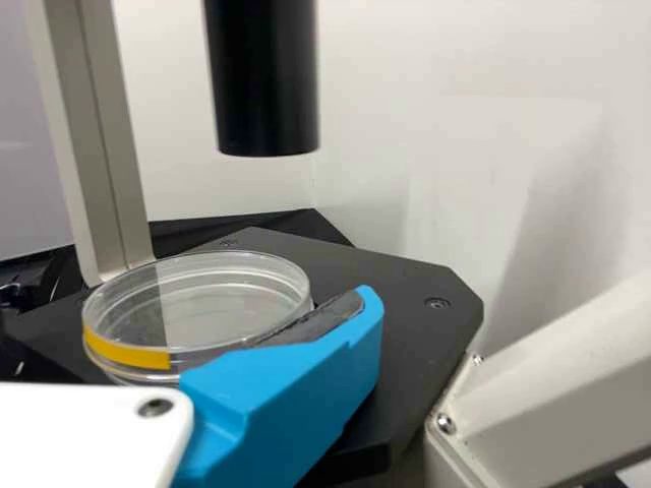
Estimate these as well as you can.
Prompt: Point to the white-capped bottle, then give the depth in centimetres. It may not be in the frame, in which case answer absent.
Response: absent

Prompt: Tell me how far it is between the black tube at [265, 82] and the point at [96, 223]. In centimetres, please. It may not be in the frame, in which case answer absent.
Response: 17.7 centimetres

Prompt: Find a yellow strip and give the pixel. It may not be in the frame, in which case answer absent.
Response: [127, 352]

